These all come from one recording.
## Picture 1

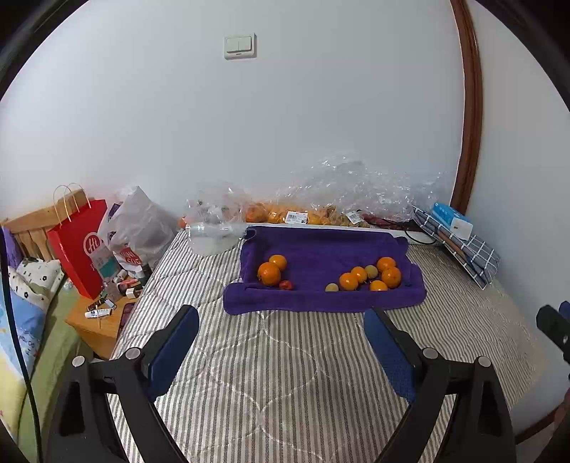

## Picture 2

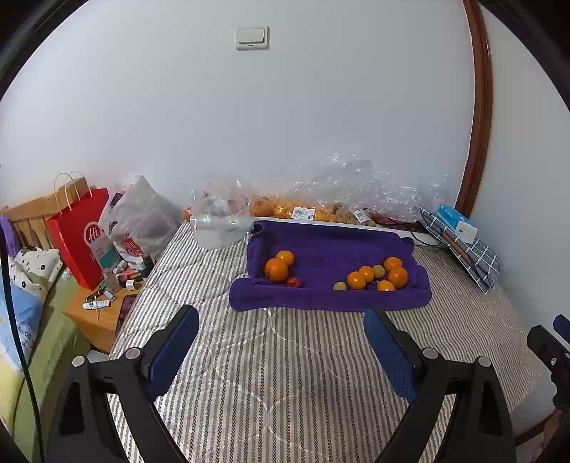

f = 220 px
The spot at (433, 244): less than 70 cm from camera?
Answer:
yes
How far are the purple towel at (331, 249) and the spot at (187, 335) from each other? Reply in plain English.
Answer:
The actual distance between the purple towel at (331, 249) and the spot at (187, 335) is close to 41.9 cm.
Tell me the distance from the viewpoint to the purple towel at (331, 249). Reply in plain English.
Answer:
The depth of the purple towel at (331, 249) is 48.0 cm.
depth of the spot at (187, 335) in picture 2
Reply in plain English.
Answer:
The camera depth at the spot at (187, 335) in picture 2 is 9.3 cm.
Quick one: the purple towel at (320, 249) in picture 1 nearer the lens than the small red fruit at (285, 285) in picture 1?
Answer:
no
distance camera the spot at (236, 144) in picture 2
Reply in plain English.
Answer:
The estimated depth of the spot at (236, 144) in picture 2 from the camera is 55.9 cm.
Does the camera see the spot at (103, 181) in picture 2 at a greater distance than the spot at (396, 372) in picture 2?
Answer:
yes
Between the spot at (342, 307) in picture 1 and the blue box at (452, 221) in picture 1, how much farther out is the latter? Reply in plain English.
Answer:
From the viewpoint, the blue box at (452, 221) in picture 1 is farther than the spot at (342, 307) in picture 1 by approximately 13.8 cm.
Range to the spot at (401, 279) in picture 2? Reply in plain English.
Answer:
The estimated depth of the spot at (401, 279) in picture 2 from the camera is 36.5 cm.
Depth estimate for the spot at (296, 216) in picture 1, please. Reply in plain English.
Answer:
The image puts the spot at (296, 216) in picture 1 at a depth of 57.7 cm.
